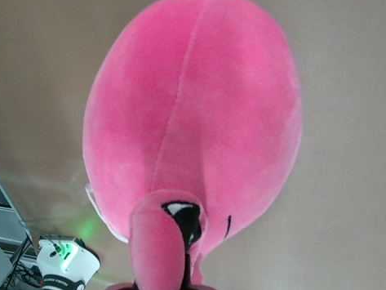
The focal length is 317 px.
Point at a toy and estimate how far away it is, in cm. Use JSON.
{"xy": [196, 123], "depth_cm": 17.1}
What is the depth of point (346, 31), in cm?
44.6
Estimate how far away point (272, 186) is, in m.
0.187
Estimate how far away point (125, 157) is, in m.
0.170
